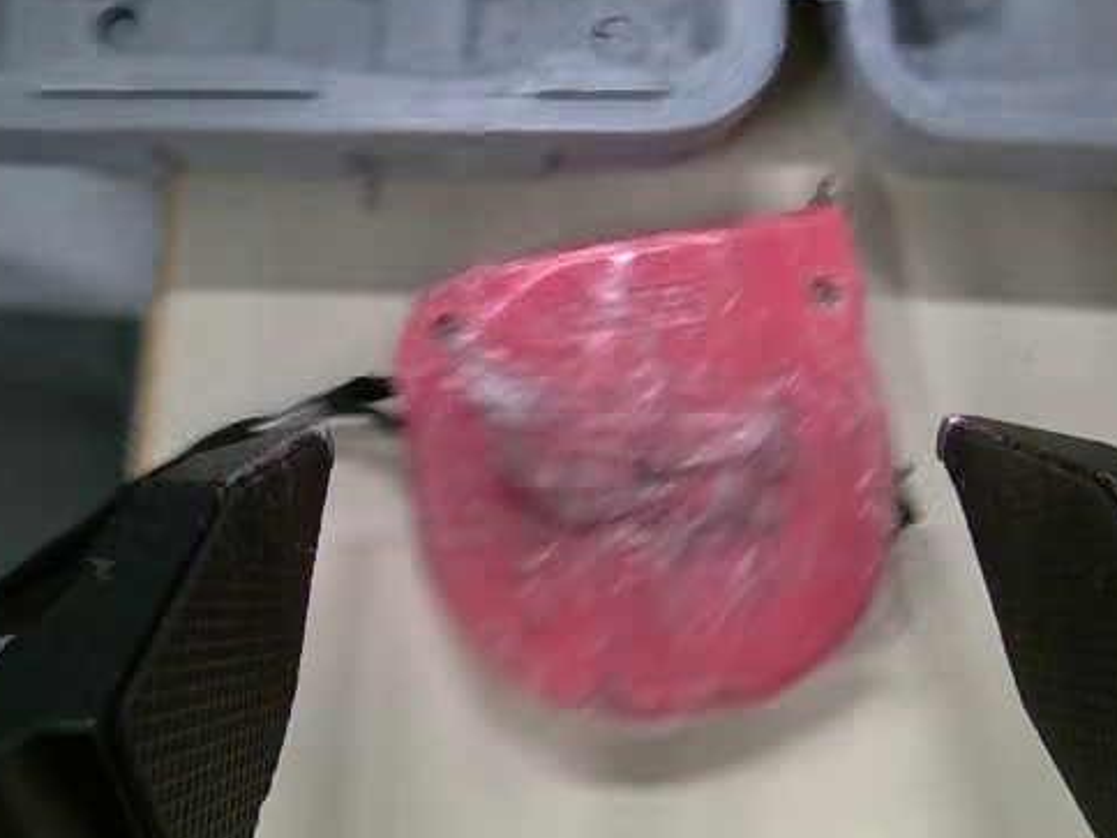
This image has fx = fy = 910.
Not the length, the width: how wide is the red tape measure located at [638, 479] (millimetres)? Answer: 58 millimetres
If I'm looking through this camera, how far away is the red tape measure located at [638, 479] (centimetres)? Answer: 10.6 centimetres
